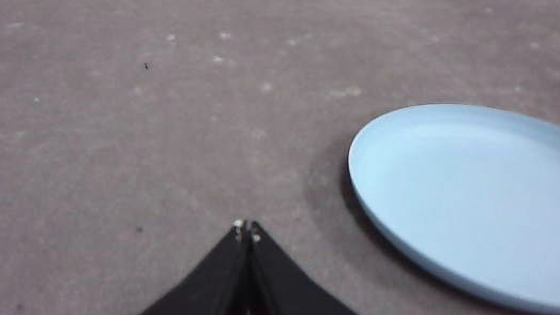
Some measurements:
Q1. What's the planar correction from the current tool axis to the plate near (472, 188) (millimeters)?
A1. Move the gripper 159 mm right and 81 mm down.

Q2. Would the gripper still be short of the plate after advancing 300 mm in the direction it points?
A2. no

